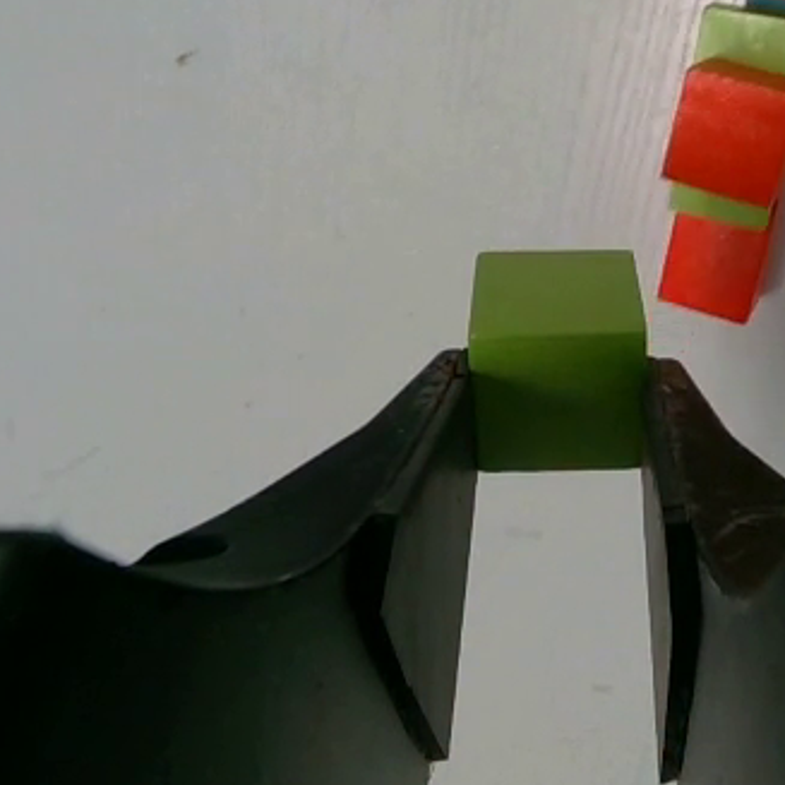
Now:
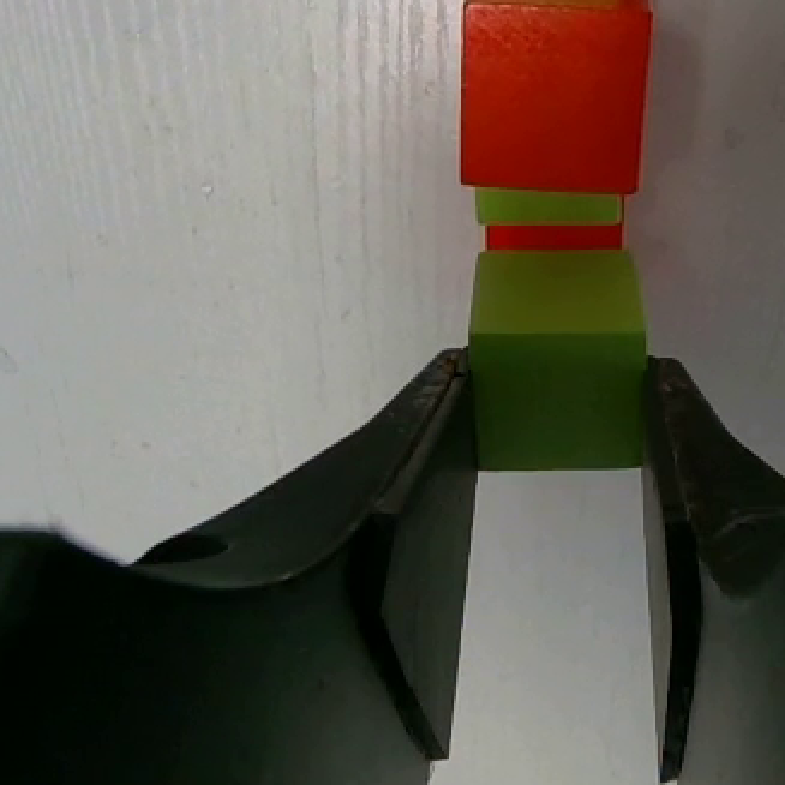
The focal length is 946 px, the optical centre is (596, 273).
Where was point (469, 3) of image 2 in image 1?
[692, 67]
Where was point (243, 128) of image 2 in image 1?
[530, 112]
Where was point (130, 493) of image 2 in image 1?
[390, 347]
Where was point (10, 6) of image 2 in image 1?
[404, 2]
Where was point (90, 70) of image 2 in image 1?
[442, 53]
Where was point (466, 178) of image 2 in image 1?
[665, 176]
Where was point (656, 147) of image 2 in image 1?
out of view
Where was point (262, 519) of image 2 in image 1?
on the gripper
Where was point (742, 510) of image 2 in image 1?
on the gripper
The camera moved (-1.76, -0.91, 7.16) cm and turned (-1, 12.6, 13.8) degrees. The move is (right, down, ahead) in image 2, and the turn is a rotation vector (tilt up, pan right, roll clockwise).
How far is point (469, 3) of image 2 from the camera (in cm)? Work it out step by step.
In image 1: (692, 67)
Lens distortion: small
With the camera's turn undone = (692, 67) rotated by (1, -12.6, -13.8) degrees = (430, 56)
Shift in y = 56 − 3 = 53 px
Pixels from centre = 56 − 273 = -217 px
Depth = (focal length × move down − pixels from centre × move ahead) ÷ shift = (946 × (-0.91) − (-217) × 7.16) ÷ 53 = (-860.86 − (-1553.72)) ÷ 53 = 692.86 ÷ 53 = 13.1 cm
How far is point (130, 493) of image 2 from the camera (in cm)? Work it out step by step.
In image 1: (390, 347)
Lens distortion: small
With the camera's turn undone = (390, 347) rotated by (1, -12.6, -13.8) degrees = (184, 412)
Shift in y = 412 − 493 = -81 px
Pixels from centre = 412 − 273 = 139 px
Depth = (focal length × move down − pixels from centre × move ahead) ÷ shift = (946 × (-0.91) − 139 × 7.16) ÷ (-81) = (-860.86 − 995.24) ÷ (-81) = -1856.1 ÷ (-81) = 22.9 cm
